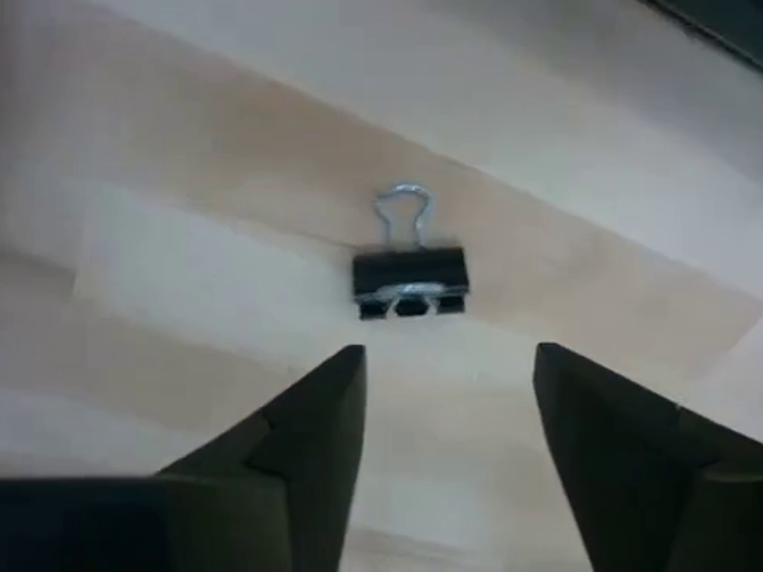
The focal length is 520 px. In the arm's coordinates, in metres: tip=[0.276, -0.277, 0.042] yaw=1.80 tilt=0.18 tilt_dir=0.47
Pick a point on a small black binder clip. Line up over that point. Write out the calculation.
Small black binder clip: pixel (409, 283)
Where the gripper would land: (446, 273)
Offset right in the image ≈ -0.011 m
Offset up in the image ≈ -0.003 m
Image right, in the arm's axes = (cos(yaw), sin(yaw)) = (cos(1.80), sin(1.80)) = (-0.227, 0.974)
Image up, in the arm's axes = (-sin(yaw), cos(yaw)) = (-0.974, -0.227)
Move = offset right × image right + offset up × image up = -0.011 × (-0.227, 0.974) + (-0.003) × (-0.974, -0.227) = (0.005, -0.010) m
Target = tip + move = (0.276, -0.277) + (0.005, -0.010) = (0.281, -0.287) m
Length of the move = √(0.005² + (-0.010)²) = 0.011 m
Lined up already (within 0.02 m)? 0.011 < 0.02, so yes
